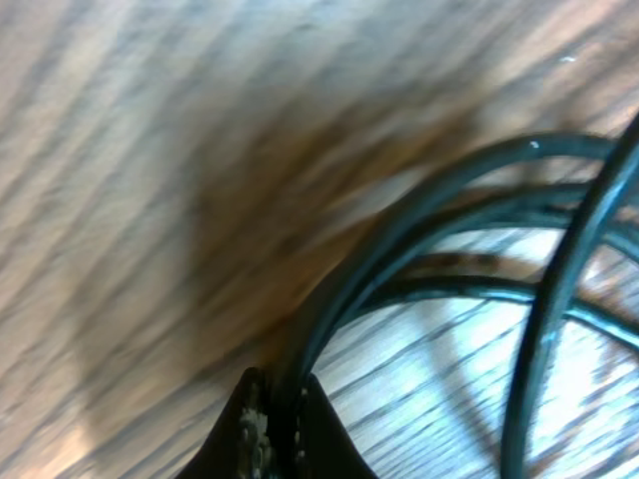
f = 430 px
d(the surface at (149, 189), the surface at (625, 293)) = 10.0 centimeters
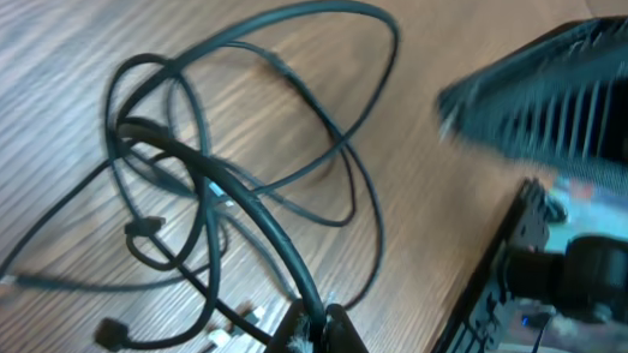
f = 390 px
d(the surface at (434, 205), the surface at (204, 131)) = 28.4 centimeters
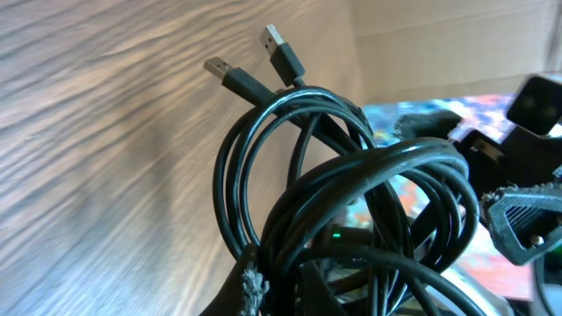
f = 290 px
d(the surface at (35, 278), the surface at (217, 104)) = 17.4 centimeters
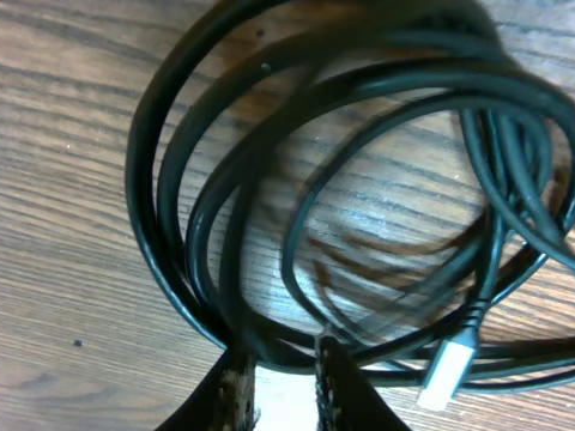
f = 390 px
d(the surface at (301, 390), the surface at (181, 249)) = 9.6 centimeters
